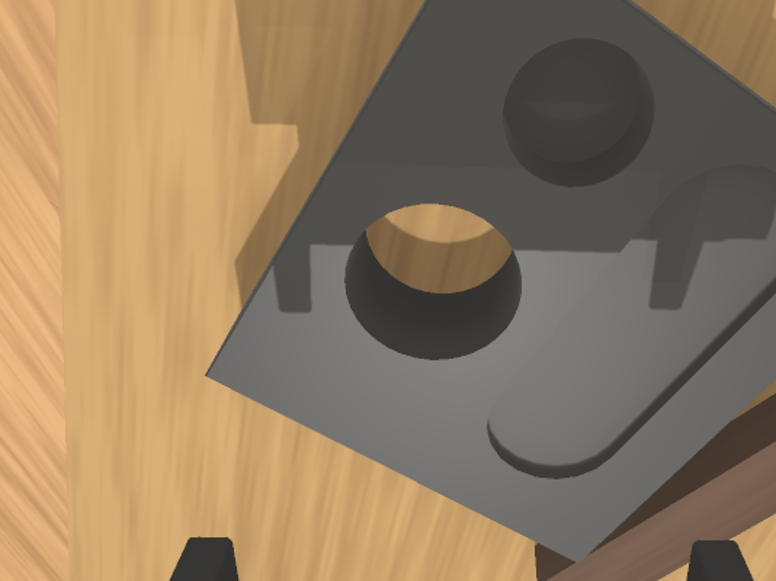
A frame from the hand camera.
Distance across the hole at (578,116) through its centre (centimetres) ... 2.8
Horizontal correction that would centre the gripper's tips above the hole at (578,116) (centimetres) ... 6.3
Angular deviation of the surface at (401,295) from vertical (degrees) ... 0
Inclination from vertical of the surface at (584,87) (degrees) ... 90
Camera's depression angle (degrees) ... 60
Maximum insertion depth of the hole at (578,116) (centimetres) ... 1.4
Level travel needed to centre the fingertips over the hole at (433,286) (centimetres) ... 2.5
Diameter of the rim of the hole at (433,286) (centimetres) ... 3.7
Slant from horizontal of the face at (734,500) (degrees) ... 0
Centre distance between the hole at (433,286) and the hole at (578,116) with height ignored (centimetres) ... 4.5
